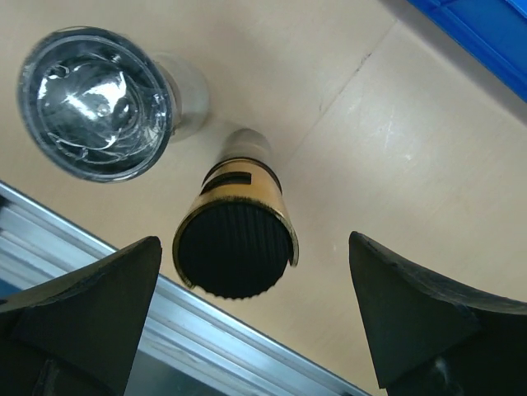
the blue plastic divided tray @ [489, 28] separation from fingertips: 19.9 cm
